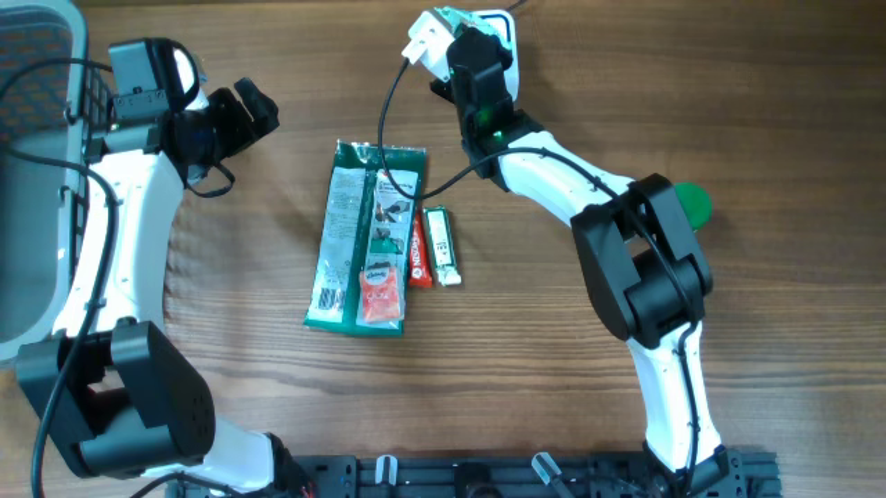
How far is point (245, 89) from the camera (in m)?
0.737
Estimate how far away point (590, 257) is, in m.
0.555
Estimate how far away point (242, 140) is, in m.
0.726
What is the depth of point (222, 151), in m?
0.717
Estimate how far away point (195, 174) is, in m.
0.745
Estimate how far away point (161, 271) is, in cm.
50.9
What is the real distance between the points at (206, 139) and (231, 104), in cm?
6.3
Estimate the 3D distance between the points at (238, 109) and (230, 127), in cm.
2.3
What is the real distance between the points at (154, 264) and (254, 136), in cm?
26.7
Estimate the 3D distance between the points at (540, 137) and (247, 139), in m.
0.333
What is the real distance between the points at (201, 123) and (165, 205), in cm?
16.6
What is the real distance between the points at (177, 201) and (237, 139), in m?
0.185
